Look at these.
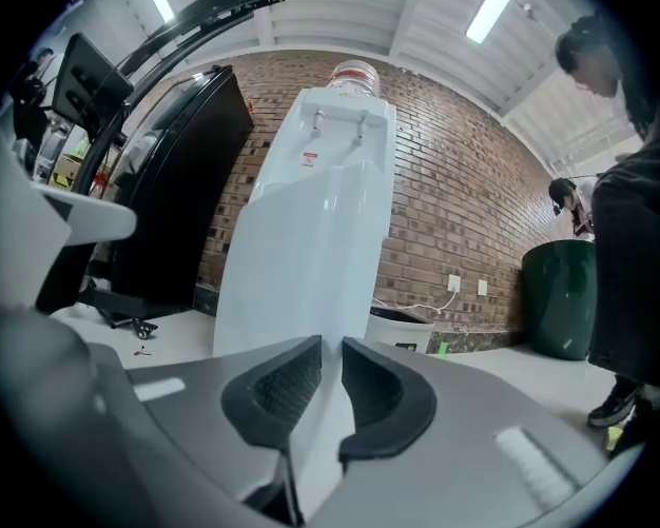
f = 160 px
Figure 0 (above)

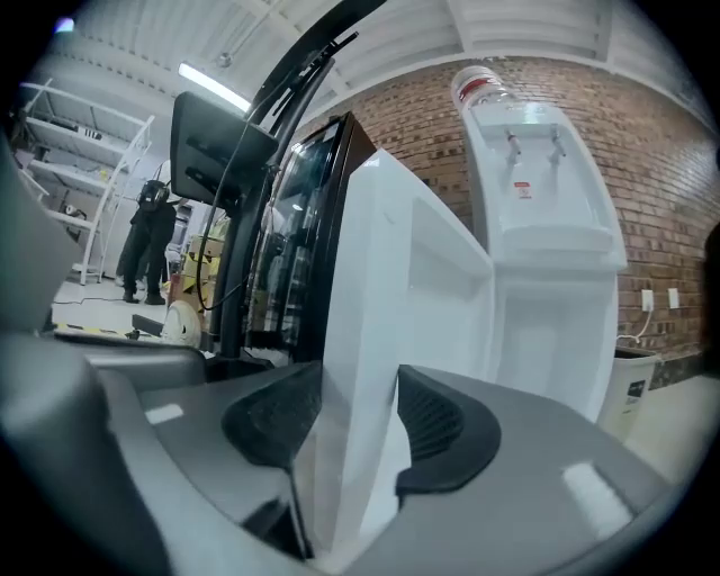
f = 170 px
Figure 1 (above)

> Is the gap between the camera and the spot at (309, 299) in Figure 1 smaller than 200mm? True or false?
false
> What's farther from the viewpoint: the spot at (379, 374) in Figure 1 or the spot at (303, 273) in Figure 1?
the spot at (303, 273) in Figure 1
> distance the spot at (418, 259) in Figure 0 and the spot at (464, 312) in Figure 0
about 434mm
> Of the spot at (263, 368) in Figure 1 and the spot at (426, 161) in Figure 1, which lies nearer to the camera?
the spot at (263, 368) in Figure 1
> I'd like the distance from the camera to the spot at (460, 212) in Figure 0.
about 753mm
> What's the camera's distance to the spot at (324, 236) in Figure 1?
about 447mm
